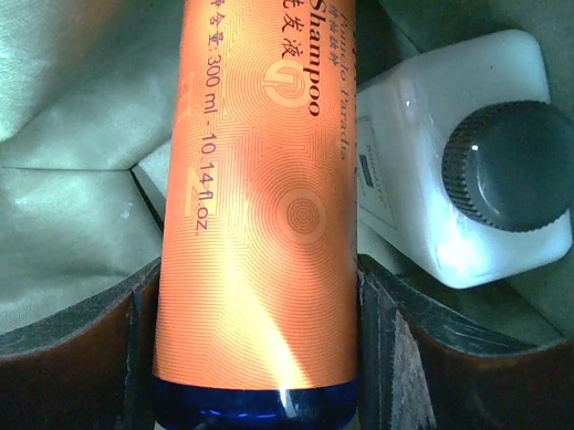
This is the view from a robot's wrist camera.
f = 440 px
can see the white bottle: true
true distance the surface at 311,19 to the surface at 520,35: 6.3 cm
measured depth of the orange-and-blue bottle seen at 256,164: 10.3 cm
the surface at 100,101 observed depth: 24.2 cm
